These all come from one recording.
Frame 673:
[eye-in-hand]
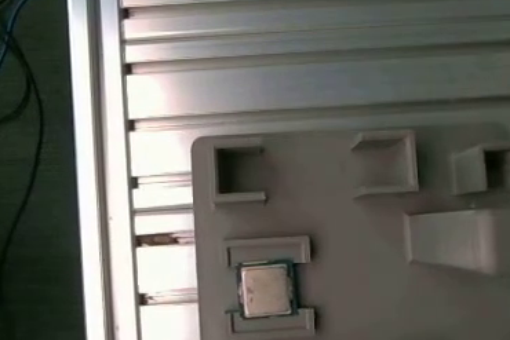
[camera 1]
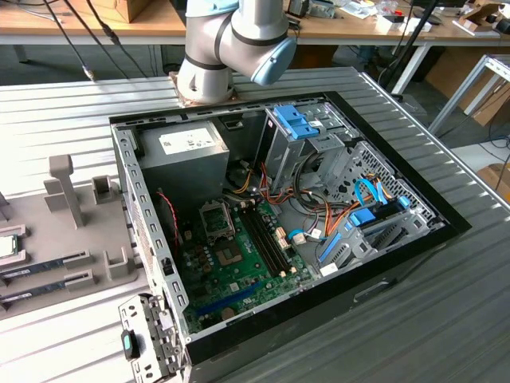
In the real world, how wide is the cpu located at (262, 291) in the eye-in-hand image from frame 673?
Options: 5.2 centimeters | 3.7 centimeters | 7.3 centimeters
3.7 centimeters
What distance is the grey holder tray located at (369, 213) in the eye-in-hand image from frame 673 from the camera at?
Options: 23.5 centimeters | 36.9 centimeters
36.9 centimeters
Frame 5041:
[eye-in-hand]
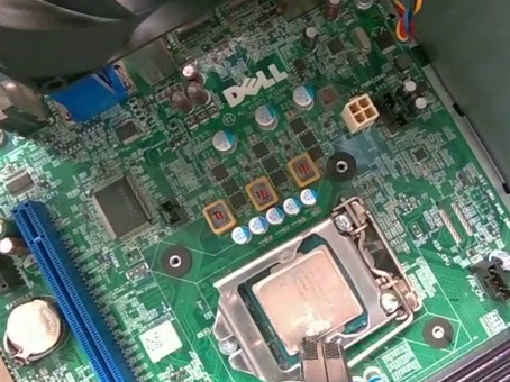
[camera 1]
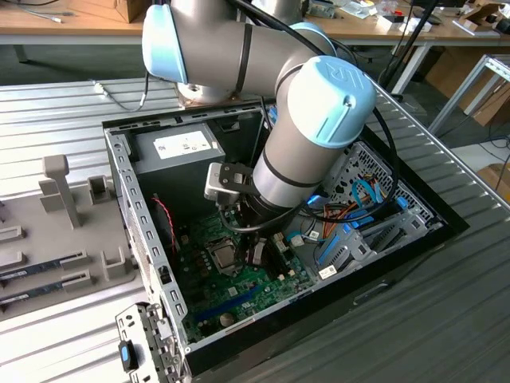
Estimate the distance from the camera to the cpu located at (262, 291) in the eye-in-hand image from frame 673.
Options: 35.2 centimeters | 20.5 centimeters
35.2 centimeters
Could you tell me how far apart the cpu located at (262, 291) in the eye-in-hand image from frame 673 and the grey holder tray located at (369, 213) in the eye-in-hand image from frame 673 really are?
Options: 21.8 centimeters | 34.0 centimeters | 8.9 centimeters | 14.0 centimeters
8.9 centimeters
